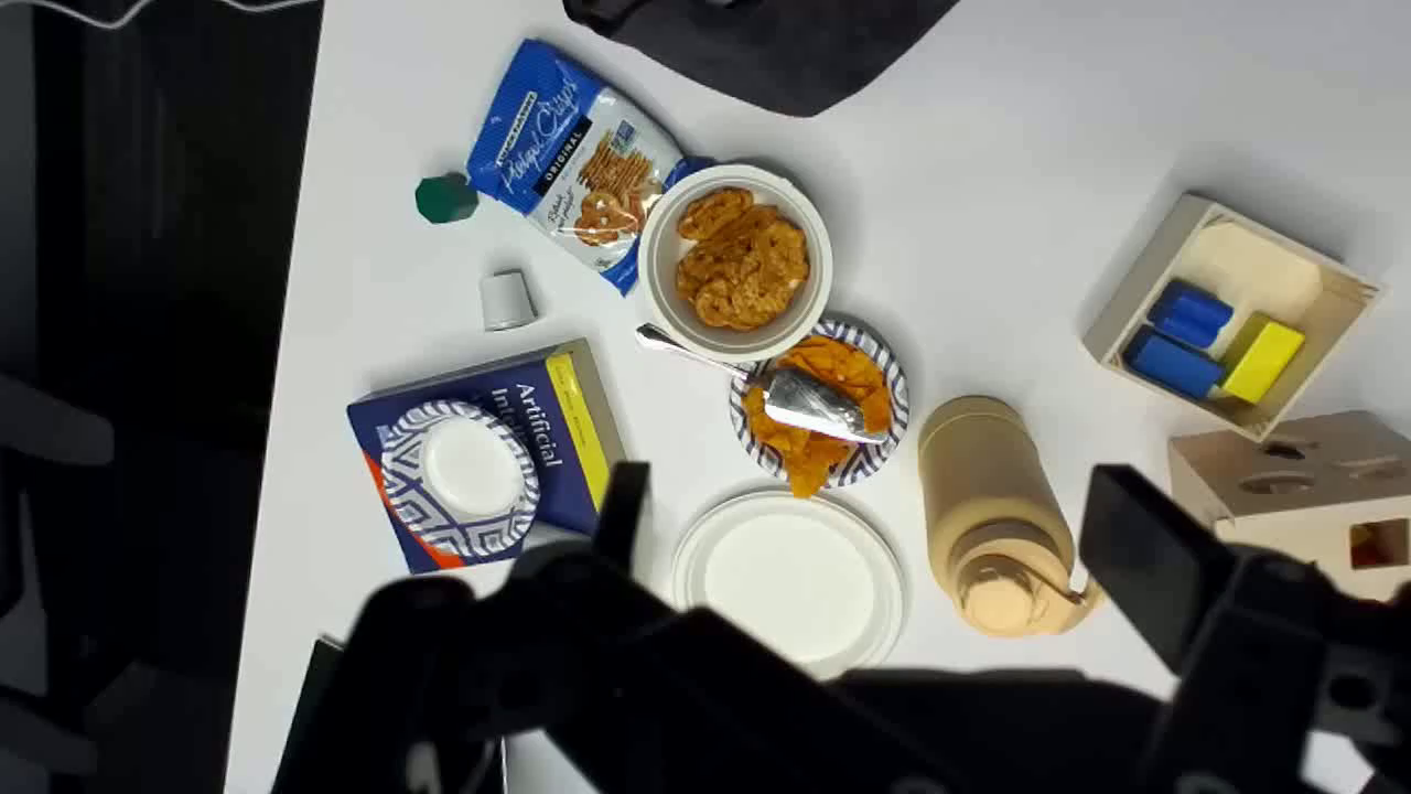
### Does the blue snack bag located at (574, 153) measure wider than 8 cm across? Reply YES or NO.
YES.

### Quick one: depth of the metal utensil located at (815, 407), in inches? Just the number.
27.0

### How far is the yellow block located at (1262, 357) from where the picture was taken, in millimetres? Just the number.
606

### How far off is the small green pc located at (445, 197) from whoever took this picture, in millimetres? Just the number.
678

